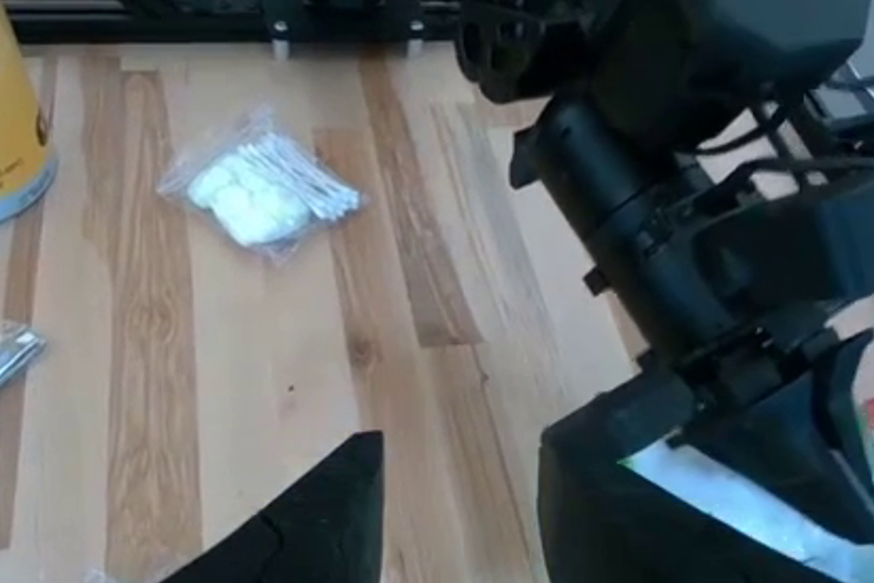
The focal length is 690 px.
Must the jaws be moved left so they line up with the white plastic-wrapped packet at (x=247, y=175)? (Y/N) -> Y
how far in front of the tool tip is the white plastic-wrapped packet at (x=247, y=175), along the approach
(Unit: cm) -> 36.2 cm
